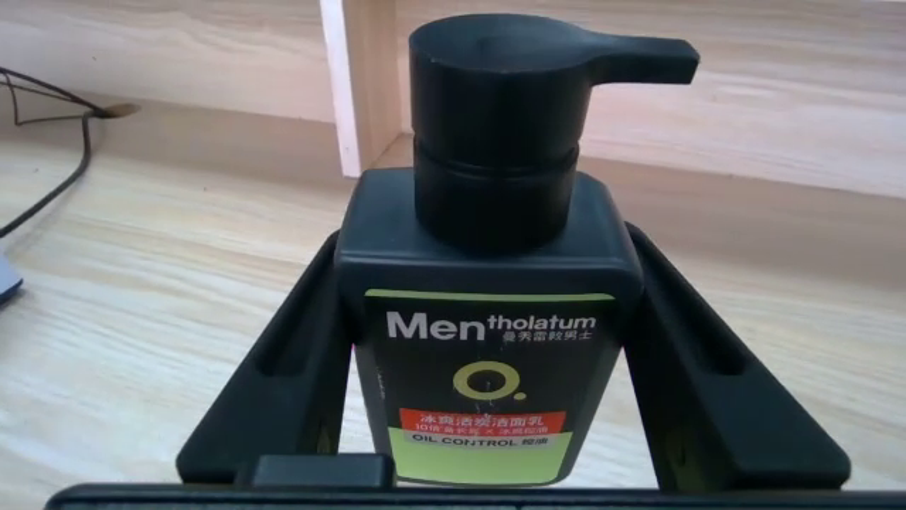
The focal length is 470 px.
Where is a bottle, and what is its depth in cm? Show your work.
Position in the image: (489, 271)
Opposite edges: (347, 212), (641, 284)
Span in pixels = sqrt((641 - 347)^2 + (284 - 212)^2) = 303 px
Actual span ≈ 6.1 cm
Depth = focal length * actual span / span in pixels = 470 * 6.1 / 303 = 9.5 cm
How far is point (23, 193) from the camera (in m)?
0.387
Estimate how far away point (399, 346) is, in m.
0.098
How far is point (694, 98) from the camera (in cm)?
37.3
